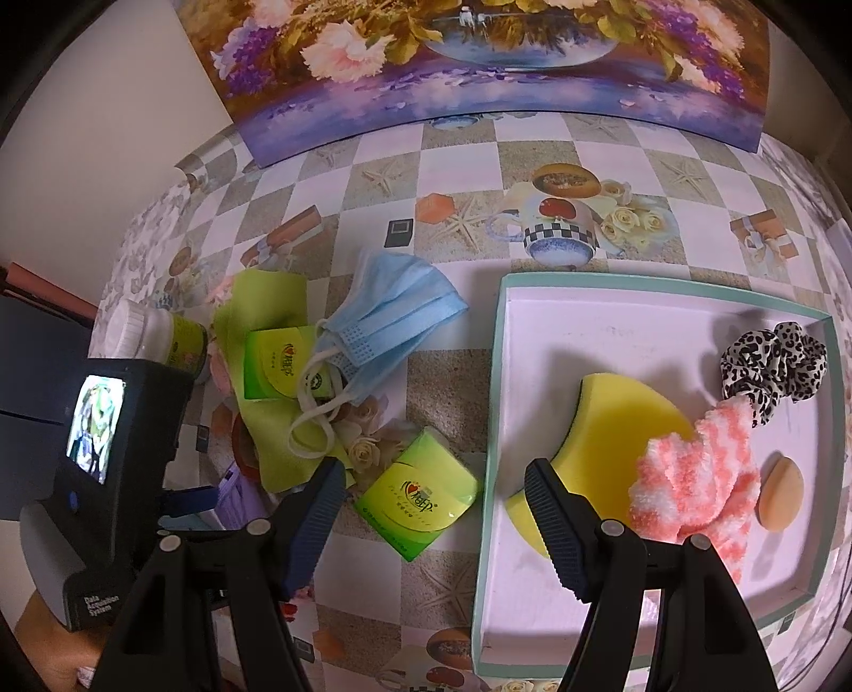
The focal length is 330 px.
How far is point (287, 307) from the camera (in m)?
0.202
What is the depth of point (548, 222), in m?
0.196
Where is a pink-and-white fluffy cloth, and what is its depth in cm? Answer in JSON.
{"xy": [702, 484], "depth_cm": 9.9}
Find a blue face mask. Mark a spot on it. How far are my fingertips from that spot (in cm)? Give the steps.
Where the fingertips would meet: at (434, 464), depth ≈ 12.9 cm
Blue face mask: at (400, 298), depth ≈ 17.8 cm
Ahead = object depth − fingertip depth = 17.8 − 12.9 = 4.9 cm
Right of the fingertips ≈ -1.8 cm
Down from the fingertips ≈ -7.9 cm
Total distance = √(ahead² + right² + down²) = √(4.9² + (-1.8)² + (-7.9)²) = 9.5 cm
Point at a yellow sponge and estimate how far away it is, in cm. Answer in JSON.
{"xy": [619, 414], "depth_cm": 13.4}
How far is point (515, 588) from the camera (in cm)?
15.6
